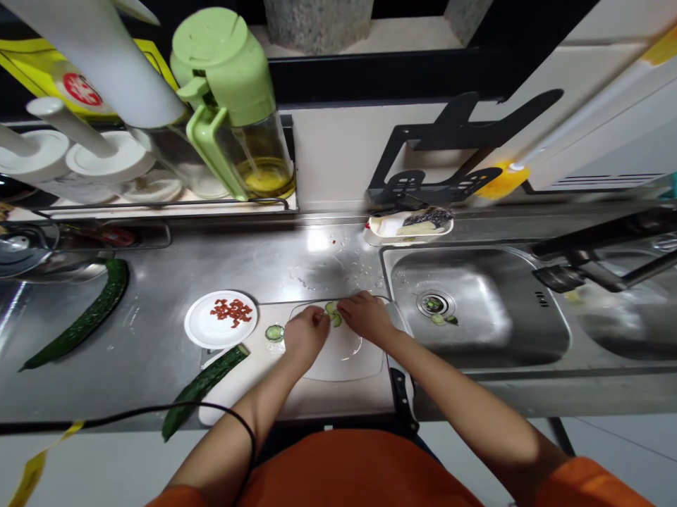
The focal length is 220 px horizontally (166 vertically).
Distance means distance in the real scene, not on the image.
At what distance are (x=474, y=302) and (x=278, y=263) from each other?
23.50 inches

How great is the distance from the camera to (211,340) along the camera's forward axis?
0.420 m

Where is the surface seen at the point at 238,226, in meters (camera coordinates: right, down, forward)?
(-0.259, -0.092, 0.550)

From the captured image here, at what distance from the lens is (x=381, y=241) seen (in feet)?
1.795

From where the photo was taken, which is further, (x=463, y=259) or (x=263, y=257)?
(x=463, y=259)

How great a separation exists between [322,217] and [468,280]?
519mm

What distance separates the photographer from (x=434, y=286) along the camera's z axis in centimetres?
74.3

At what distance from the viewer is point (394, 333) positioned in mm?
378

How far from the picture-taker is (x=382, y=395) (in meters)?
0.435

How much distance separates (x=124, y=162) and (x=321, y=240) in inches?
16.01

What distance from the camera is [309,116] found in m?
0.263

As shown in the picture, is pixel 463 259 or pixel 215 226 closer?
pixel 215 226

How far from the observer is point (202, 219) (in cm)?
55.0

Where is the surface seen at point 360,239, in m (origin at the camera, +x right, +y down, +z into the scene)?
(0.052, -0.046, 0.572)

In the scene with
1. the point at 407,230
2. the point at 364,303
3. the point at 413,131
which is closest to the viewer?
the point at 413,131

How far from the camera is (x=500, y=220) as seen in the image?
0.621 m

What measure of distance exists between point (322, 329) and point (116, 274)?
497 millimetres

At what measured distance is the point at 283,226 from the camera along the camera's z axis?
1.804 feet

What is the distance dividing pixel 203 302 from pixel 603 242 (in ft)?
2.716

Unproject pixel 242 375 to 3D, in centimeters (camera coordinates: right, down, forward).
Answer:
(-19.7, 33.0, 44.5)

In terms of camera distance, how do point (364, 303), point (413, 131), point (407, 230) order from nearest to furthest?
point (413, 131) → point (364, 303) → point (407, 230)

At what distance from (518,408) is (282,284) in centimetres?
54.1
